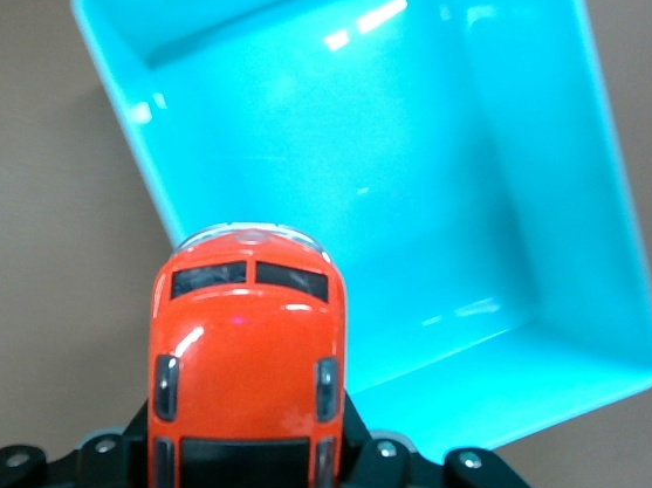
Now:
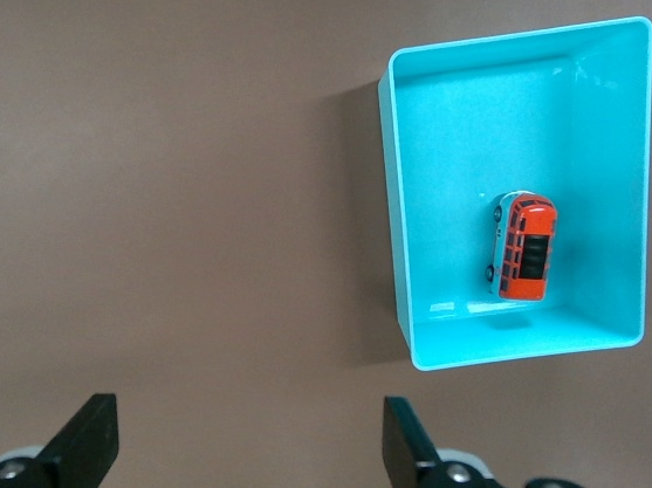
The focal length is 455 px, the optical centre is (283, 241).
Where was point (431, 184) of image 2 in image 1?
[280, 196]
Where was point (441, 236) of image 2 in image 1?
hidden
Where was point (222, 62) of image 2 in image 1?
out of view
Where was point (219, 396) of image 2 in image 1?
out of view
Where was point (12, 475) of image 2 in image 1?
on the gripper
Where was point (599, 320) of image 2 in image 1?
[591, 339]
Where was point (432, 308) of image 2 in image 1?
hidden
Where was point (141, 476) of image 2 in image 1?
out of view
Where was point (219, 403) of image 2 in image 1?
out of view
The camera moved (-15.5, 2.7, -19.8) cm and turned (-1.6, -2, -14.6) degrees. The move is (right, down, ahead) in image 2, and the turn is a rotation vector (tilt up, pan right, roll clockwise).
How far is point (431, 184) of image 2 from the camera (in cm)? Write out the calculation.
In image 1: (280, 196)
Lens distortion: small
Without the rotation = (280, 196) rotated by (1.6, 2, 14.6) degrees = (309, 186)
Disparity in x = 309 - 431 = -122 px
Pixels from centre = 309 - 283 = 26 px
Depth = (focal length × move right - pixels from centre × move ahead) / disparity = (455 × (-15.5) - 26 × (-19.8)) / (-122) = (-7052.5 - (-514.8)) / (-122) = -6537.7 / (-122) = 53.6 cm
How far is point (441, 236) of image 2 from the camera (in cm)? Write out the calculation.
In image 1: hidden, so can't triangulate
Depth ≈ 54.6 cm
